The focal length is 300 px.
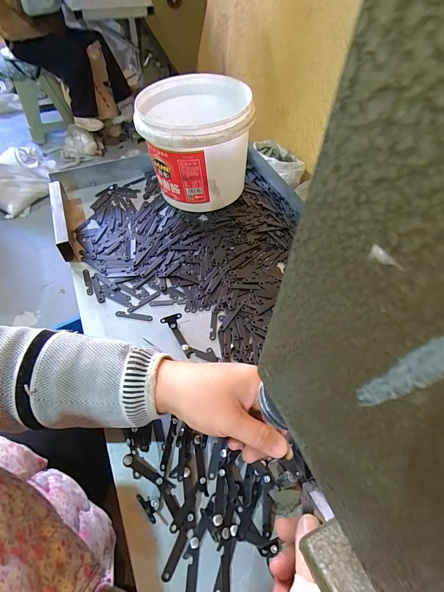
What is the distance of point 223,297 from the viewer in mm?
433

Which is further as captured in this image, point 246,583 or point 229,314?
point 229,314

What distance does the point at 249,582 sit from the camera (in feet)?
0.846

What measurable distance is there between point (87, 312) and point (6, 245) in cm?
152.3

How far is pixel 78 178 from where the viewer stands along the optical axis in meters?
0.596

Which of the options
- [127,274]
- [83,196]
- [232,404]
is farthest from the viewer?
[83,196]

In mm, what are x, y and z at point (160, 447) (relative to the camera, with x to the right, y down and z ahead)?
(-65, 162, 321)

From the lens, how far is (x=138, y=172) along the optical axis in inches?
24.41

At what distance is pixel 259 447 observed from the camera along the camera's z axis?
0.245 metres

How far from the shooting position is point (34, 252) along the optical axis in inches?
62.18

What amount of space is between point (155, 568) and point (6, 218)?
6.487 feet

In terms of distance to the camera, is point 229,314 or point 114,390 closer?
point 114,390

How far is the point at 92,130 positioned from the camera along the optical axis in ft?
6.782

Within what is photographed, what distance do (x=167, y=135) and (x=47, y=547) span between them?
0.481 m

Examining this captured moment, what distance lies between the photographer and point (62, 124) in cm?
214.8

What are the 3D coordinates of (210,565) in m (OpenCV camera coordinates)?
(-0.010, 0.237, 0.265)

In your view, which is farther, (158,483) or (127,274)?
(127,274)

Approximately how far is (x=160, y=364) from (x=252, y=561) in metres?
0.191

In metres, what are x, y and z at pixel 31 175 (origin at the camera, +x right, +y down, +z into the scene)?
(-1.073, -0.679, 1.704)

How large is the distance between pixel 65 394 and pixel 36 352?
0.048 metres

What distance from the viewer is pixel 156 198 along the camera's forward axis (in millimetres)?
576

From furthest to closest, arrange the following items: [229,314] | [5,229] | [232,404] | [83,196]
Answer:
1. [5,229]
2. [83,196]
3. [229,314]
4. [232,404]

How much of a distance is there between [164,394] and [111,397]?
46mm
